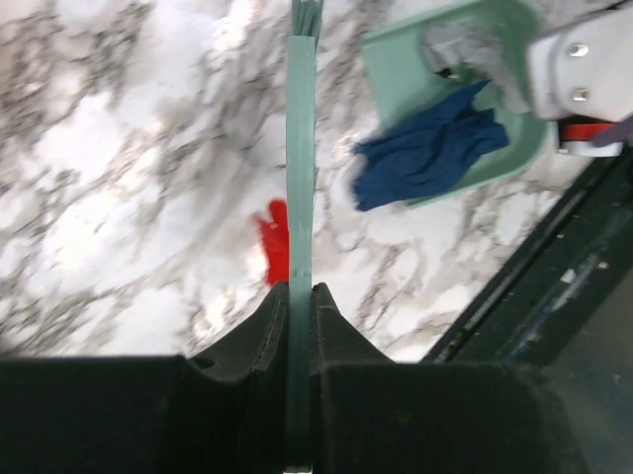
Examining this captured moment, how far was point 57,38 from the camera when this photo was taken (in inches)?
9.41

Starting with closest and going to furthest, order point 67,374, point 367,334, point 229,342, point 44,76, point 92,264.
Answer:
point 67,374, point 229,342, point 44,76, point 92,264, point 367,334

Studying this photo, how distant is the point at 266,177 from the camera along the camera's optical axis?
0.993 feet

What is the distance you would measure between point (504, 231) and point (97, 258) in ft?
1.20

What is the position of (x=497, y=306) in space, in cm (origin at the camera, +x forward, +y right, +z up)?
(41.7, 19.3, -7.0)

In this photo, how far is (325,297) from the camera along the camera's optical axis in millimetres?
121

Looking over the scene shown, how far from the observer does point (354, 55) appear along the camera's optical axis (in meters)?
0.29

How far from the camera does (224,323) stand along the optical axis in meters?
0.33

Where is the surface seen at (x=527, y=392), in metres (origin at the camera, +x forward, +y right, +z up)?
(0.034, 0.018, -0.013)

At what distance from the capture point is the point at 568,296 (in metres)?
0.44

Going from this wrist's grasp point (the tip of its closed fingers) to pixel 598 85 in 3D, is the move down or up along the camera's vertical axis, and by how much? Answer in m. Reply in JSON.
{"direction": "up", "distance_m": 0.091}

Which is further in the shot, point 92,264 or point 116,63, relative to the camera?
point 92,264

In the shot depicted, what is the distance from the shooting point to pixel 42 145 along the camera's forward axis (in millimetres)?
253

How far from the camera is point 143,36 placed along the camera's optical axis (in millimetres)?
252

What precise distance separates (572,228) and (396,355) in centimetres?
23.6

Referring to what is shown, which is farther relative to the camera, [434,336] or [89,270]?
[434,336]

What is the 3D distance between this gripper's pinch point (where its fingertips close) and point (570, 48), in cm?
16.4

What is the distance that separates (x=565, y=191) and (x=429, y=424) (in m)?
0.44

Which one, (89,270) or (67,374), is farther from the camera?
(89,270)

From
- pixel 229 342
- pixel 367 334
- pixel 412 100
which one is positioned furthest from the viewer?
pixel 367 334

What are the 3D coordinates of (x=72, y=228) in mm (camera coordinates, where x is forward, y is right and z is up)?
(273, -175, 9)

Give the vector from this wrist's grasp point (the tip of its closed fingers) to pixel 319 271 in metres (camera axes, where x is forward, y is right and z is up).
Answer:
(0.191, 0.007, -0.007)

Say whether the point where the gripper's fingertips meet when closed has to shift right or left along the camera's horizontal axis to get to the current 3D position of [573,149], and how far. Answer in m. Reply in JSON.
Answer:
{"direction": "right", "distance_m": 0.125}

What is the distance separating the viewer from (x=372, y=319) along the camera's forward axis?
0.37 m

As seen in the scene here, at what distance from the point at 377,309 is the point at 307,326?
0.28m

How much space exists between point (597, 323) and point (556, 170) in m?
0.22

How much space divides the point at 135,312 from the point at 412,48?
30.4 cm
